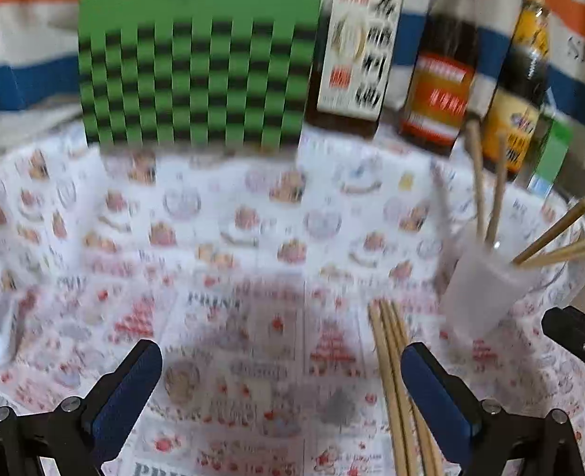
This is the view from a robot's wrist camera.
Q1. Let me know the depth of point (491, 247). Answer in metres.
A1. 0.218

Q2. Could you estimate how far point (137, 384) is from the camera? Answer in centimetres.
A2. 7.9

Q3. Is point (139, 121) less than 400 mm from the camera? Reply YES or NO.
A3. YES.

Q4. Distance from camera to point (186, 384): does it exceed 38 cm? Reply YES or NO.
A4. NO.

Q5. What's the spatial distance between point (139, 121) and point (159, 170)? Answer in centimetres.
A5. 5.4

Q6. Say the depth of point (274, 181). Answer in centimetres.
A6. 24.4

